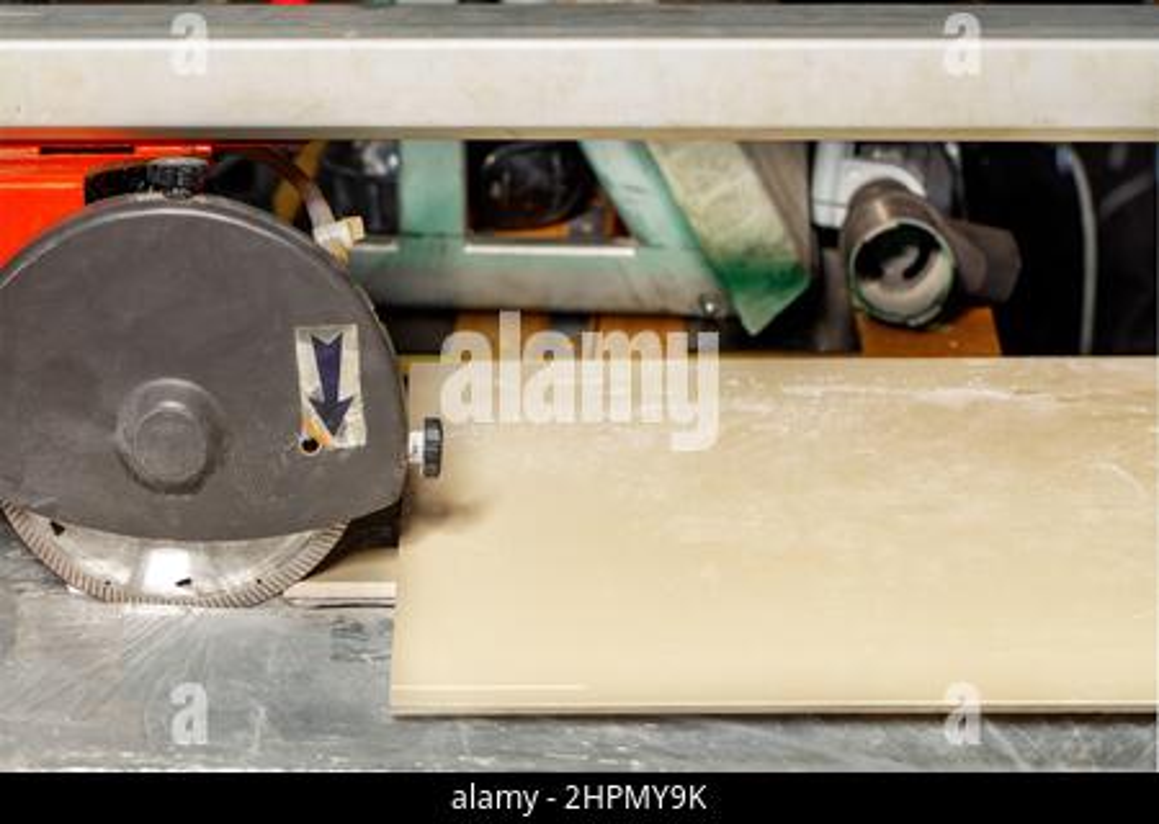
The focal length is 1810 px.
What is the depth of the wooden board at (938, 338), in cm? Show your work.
Edges: (857, 337), (998, 331)
True size ≈ 13.0 cm
Apparent size = √((998 - 857)² + (337 - 331)²) = 141 px
Distance = focal length × true size / apparent size = 1810 × 13.0 / 141 = 166.9 cm
